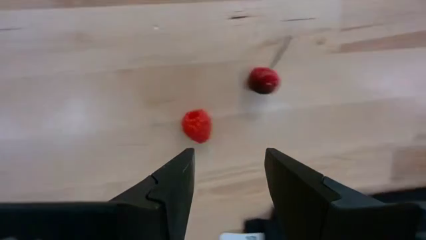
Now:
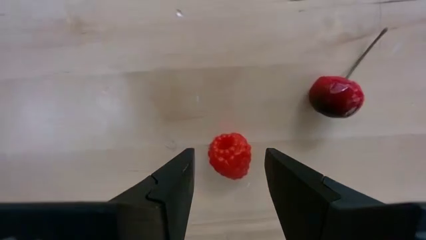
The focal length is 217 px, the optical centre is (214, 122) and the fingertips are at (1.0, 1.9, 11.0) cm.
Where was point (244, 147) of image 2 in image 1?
[206, 118]
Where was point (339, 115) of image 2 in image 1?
[268, 93]
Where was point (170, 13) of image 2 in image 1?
[149, 27]
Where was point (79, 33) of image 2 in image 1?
[82, 42]
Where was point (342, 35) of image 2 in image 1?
[264, 42]
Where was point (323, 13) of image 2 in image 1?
[251, 27]
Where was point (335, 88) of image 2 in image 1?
[262, 75]
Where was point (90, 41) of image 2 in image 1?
[90, 47]
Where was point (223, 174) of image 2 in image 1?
[192, 138]
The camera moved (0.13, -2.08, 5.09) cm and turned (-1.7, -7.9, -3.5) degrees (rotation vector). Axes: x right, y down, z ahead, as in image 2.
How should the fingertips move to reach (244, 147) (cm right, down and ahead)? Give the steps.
Same point in image 1: (206, 118)
Lens distortion: small
Corrected for the turn = (206, 118) rotated by (1.7, 7.9, 3.5) degrees = (236, 112)
Shift in y = 112 - 147 = -35 px
Pixels from centre = 112 - 122 = -10 px
Depth = (focal length * move down - pixels from centre * move ahead) / shift = (217 * (-2.08) - (-10) * 5.09) / (-35) = (-451.36 - (-50.9)) / (-35) = -400.46 / (-35) = 11.4 cm
Right of the camera = (x - centre x) * depth / focal length = (244 - 214) * 11.4 / 217 = 1.6 cm
Down from the camera = (y - centre y) * depth / focal length = (147 - 122) * 11.4 / 217 = 1.3 cm
Offset = (right, down, depth) - fingertips = (1.6, 1.3, 11.4) - (1.0, 1.9, 11.0) = (0.6, -0.6, 0.4) cm
Between the fingers? maybe
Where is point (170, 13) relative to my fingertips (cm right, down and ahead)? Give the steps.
Same point in image 1: (149, 27)
Lens distortion: small
Corrected for the turn = (149, 27) rotated by (1.7, 7.9, 3.5) degrees = (186, 19)
Shift in x = 186 - 170 = 16 px
Pixels from centre = 186 - 214 = -28 px
Depth = (focal length * move right - pixels from centre * move ahead) / shift = (217 * 0.13 - (-28) * 5.09) / 16 = (28.21 - (-142.52)) / 16 = 170.73 / 16 = 10.7 cm
Right of the camera = (x - centre x) * depth / focal length = (170 - 214) * 10.7 / 217 = -2.2 cm
Down from the camera = (y - centre y) * depth / focal length = (13 - 122) * 10.7 / 217 = -5.4 cm
Offset = (right, down, depth) - fingertips = (-2.2, -5.4, 10.7) - (1.0, 1.9, 11.0) = (-3.2, -7.3, -0.3) cm
Between the fingers? no
